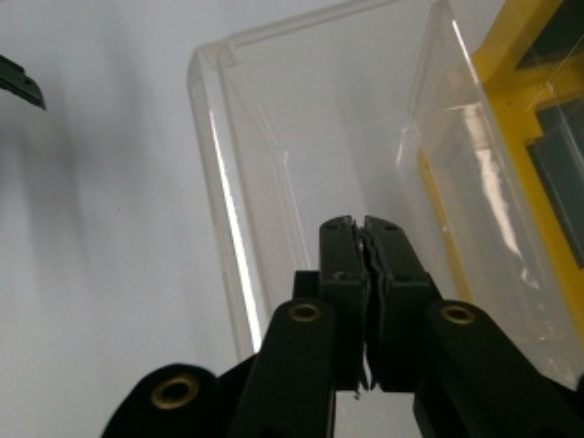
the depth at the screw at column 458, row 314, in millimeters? 68 mm
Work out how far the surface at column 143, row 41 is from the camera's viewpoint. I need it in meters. 0.361 m
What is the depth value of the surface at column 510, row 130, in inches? 6.8 in
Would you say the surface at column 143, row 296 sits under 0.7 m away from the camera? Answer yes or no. Yes
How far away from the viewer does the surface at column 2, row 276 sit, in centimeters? 31.8 cm
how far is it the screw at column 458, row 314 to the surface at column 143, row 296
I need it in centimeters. 27.7 cm
